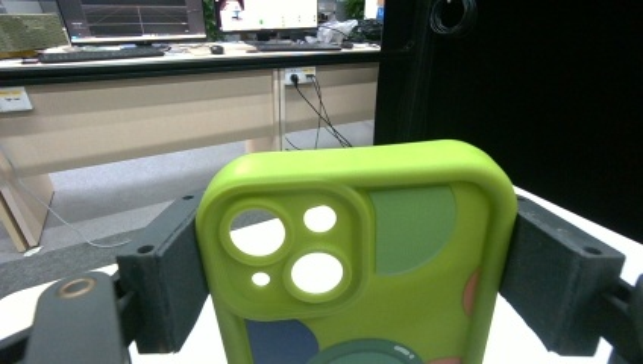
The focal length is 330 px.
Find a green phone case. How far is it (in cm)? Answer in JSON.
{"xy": [354, 282], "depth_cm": 7.7}
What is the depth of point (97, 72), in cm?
97.5
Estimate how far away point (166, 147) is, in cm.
155.2
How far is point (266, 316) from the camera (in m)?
0.08
